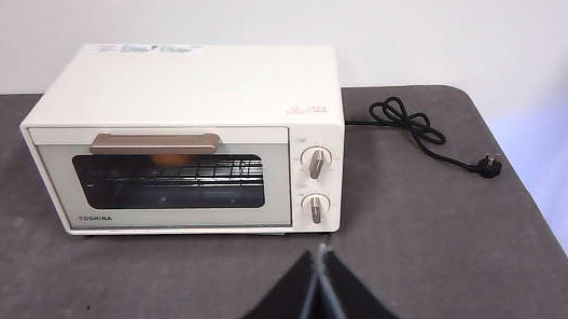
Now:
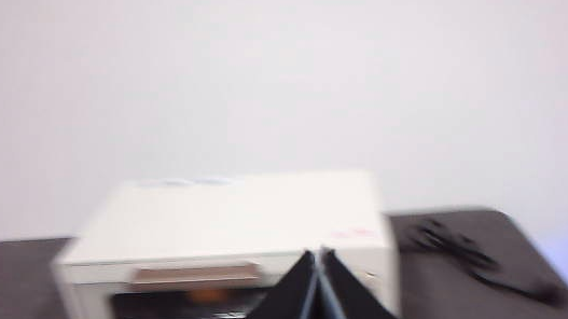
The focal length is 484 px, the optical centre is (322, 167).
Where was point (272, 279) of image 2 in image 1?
[230, 148]
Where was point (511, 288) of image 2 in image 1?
[454, 161]
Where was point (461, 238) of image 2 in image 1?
[417, 114]
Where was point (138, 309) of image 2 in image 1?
[103, 170]
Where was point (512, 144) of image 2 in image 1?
[478, 22]
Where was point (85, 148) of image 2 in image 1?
[35, 0]
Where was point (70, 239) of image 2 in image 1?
[29, 96]
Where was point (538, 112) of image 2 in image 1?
out of view
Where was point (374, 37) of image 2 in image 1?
out of view
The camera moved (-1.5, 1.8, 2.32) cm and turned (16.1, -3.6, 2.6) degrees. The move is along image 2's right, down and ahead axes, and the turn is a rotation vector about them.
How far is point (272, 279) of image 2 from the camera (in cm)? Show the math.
Match in image 1: (230, 148)
Lens distortion: small
Corrected for the turn = (230, 148) rotated by (-16.1, 3.6, -2.6) degrees = (261, 289)
Shift in x = 261 − 272 = -11 px
Pixels from centre = 261 − 322 = -61 px
Depth = (focal length × move right − pixels from centre × move ahead) / shift = (484 × (-1.5) − (-61) × 2.32) / (-11) = (-726 − (-141.52)) / (-11) = -584.48 / (-11) = 53.1 cm
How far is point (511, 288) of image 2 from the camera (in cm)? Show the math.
Match in image 1: (454, 161)
Lens distortion: small
Corrected for the turn = (454, 161) rotated by (-16.1, 3.6, -2.6) degrees = (496, 294)
Shift in x = 496 − 511 = -15 px
Pixels from centre = 496 − 322 = 174 px
Depth = (focal length × move right − pixels from centre × move ahead) / shift = (484 × (-1.5) − 174 × 2.32) / (-15) = (-726 − 403.68) / (-15) = -1129.68 / (-15) = 75.3 cm
